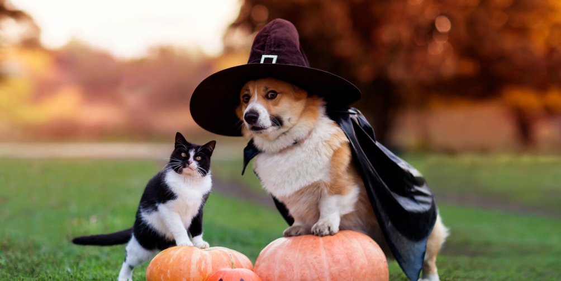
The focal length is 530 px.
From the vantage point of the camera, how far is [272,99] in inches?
134

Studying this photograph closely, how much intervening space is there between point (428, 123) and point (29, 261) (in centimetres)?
1576

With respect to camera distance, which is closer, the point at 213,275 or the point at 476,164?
the point at 213,275

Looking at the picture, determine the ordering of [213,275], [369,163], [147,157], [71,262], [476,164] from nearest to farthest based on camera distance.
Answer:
[213,275], [369,163], [71,262], [476,164], [147,157]

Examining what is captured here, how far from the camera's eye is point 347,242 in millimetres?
3459

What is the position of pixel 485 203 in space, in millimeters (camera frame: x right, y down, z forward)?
(4270, 1307, 11062)

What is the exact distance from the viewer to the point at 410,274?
12.5 ft

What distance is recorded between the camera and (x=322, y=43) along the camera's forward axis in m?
14.6

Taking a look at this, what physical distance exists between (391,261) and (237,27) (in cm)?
1242

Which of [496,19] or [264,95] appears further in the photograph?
[496,19]

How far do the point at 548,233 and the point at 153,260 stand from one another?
21.4 feet

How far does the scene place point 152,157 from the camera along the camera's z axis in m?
17.0

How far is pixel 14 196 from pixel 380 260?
5883mm

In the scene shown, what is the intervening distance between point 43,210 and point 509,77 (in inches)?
592

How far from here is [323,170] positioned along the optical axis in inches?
137

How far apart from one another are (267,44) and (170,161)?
3.31 feet

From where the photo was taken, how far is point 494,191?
11.9 meters

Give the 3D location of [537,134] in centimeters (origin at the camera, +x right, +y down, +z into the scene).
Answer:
(912, -23, 1886)

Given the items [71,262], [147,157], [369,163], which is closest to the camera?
[369,163]

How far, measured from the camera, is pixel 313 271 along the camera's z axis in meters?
3.36

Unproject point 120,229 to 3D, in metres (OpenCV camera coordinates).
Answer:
(-1.79, 0.99, 5.95)

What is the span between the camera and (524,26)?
1703 centimetres

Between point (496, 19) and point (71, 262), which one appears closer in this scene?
point (71, 262)
